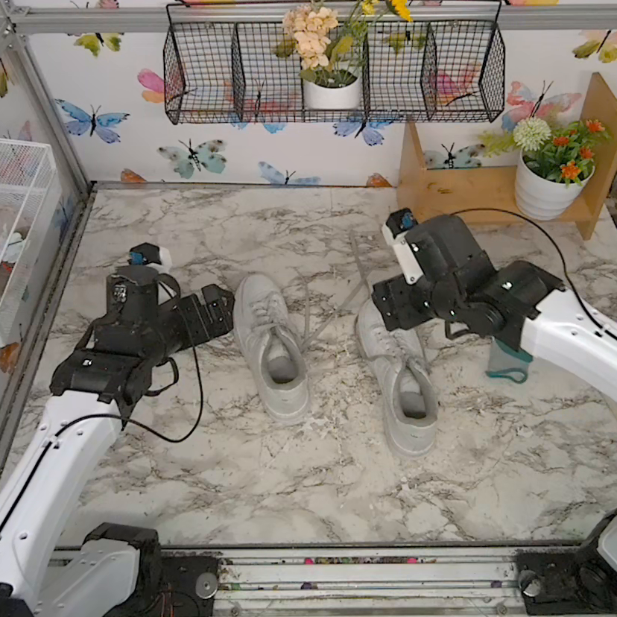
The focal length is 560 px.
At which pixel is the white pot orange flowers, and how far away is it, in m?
(554, 162), 0.999 m
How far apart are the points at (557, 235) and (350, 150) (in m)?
0.459
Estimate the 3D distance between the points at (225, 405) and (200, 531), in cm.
18.6
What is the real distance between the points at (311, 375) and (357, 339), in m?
0.102
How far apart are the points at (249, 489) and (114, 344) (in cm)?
36.8
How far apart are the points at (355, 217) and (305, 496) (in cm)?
56.4
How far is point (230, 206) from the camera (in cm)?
119.9
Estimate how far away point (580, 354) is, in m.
0.513
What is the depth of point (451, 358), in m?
0.977
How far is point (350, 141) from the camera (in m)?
1.173
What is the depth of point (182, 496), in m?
0.831
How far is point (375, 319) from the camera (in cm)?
95.5
